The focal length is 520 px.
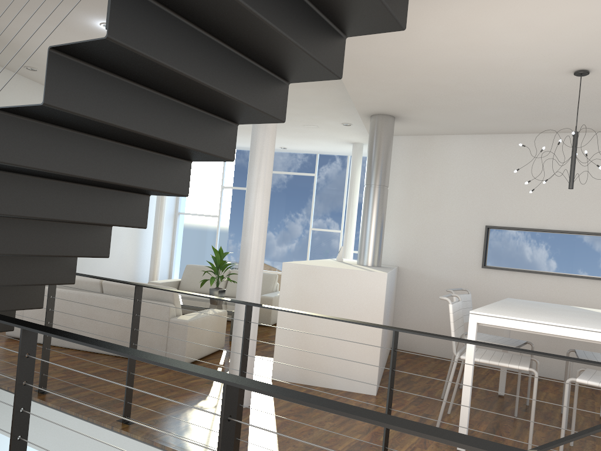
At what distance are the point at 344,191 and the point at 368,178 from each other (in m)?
3.49

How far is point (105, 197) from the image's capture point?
2.32 m

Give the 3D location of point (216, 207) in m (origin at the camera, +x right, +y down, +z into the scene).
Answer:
(-1.40, -0.52, 8.62)

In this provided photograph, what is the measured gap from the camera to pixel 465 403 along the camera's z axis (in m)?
2.68

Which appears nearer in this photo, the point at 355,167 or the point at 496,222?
the point at 496,222

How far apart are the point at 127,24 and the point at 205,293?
17.7 ft

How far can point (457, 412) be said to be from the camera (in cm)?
336

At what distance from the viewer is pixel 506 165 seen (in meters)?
4.91

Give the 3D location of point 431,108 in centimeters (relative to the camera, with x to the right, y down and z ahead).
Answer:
(108, -108, 430)

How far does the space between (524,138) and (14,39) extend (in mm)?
4486

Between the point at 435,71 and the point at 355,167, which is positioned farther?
the point at 355,167

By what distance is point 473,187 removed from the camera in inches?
199

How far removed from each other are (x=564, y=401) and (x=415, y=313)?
2627 millimetres

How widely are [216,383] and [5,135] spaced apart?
7.48ft

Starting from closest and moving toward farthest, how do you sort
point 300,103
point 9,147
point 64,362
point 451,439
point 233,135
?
point 451,439, point 9,147, point 233,135, point 64,362, point 300,103

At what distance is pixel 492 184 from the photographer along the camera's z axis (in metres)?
4.96

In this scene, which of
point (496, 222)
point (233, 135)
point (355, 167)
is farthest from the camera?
point (355, 167)

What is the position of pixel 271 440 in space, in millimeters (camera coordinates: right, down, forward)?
(-146, 1007, 2608)

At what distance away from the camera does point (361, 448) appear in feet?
8.56

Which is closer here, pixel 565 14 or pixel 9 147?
pixel 9 147

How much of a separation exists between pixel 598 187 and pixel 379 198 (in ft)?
6.23

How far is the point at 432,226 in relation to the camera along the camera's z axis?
522 centimetres

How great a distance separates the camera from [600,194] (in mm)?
4517
